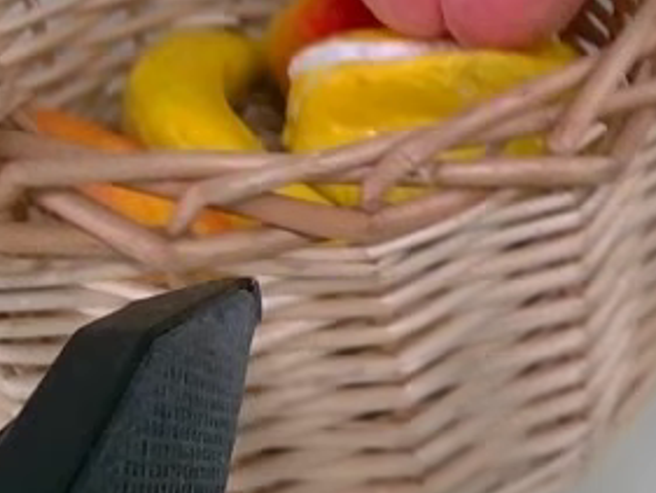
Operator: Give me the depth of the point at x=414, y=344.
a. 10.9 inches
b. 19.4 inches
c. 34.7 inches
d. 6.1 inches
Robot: d
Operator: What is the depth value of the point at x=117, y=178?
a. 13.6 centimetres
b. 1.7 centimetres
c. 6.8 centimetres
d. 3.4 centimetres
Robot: a
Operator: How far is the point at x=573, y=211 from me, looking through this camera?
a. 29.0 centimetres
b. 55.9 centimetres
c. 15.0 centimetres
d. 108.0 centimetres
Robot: c
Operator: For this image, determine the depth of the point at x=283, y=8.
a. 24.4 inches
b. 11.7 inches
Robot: b
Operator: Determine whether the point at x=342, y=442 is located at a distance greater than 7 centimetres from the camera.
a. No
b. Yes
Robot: b
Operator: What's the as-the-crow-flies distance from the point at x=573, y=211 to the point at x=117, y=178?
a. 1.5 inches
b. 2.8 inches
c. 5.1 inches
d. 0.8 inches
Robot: b
